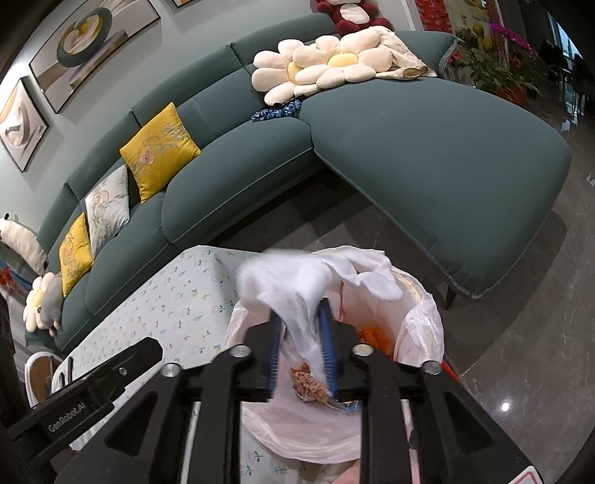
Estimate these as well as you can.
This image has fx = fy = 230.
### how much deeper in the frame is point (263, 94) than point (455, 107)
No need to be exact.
23 inches

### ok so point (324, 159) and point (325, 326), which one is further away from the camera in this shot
point (324, 159)

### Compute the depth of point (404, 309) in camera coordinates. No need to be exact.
10 inches

